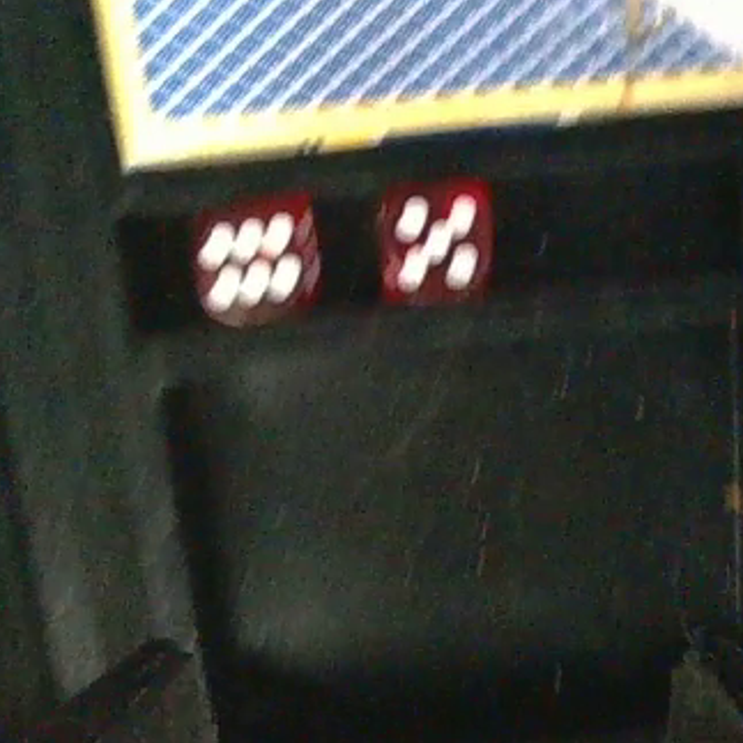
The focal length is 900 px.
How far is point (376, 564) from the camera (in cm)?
15.7
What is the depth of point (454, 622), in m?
0.16
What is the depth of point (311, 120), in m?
0.12
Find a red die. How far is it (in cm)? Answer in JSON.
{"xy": [435, 228], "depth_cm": 13.1}
